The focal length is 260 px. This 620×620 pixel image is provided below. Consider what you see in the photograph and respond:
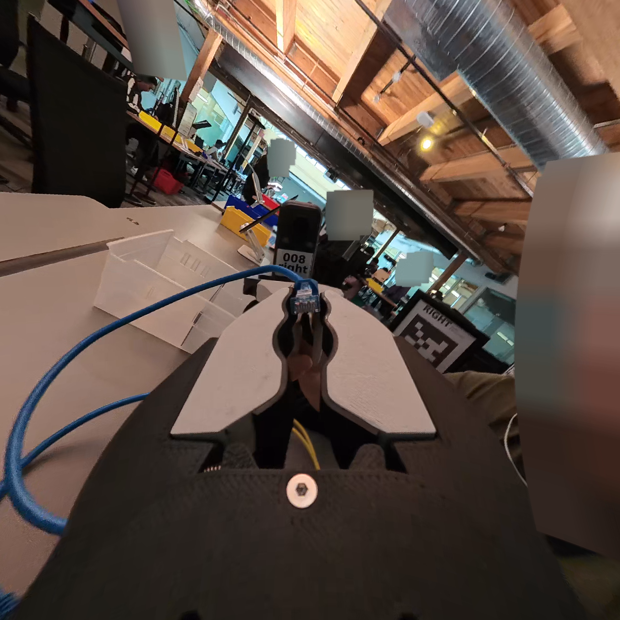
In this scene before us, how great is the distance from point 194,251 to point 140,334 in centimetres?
22.2

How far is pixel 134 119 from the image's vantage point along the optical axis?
3.297 meters

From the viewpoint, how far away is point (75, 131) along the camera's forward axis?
0.741 meters

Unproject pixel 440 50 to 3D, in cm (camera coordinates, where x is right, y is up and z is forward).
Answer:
(102.1, 202.4, 202.9)

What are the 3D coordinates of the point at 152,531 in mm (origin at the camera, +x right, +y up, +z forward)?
(-27, -38, 45)

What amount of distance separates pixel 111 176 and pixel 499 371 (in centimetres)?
239.6

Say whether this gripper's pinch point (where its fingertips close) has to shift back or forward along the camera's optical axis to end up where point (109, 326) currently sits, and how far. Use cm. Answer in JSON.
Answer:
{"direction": "forward", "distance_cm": 3.0}

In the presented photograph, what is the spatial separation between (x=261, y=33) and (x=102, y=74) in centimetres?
555.4

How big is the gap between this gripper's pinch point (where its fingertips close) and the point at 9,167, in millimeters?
3064

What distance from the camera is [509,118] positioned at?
219.5 cm

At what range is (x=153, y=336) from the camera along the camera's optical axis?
40.2 centimetres

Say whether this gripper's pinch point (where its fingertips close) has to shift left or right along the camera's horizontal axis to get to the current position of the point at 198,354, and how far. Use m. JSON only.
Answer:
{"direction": "left", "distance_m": 0.037}

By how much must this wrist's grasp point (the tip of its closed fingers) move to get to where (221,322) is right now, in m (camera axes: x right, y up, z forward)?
(-0.134, -0.028, 0.251)

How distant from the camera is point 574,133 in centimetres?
207.4

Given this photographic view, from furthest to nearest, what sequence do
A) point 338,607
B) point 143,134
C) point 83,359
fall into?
point 143,134
point 83,359
point 338,607

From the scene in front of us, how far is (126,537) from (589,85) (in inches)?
159.57

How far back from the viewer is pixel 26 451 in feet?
0.692

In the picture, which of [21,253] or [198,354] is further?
[21,253]

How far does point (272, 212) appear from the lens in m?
1.055

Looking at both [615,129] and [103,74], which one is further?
[615,129]

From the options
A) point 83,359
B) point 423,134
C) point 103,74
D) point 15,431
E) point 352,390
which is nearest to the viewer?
point 352,390

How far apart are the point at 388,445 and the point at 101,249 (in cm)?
63.8

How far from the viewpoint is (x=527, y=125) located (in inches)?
84.71

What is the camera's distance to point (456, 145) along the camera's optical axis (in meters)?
4.494

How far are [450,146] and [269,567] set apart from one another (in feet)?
19.667

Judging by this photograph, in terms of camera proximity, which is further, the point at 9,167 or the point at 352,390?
the point at 9,167

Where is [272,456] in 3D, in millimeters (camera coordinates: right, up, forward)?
(-49, -191, 339)
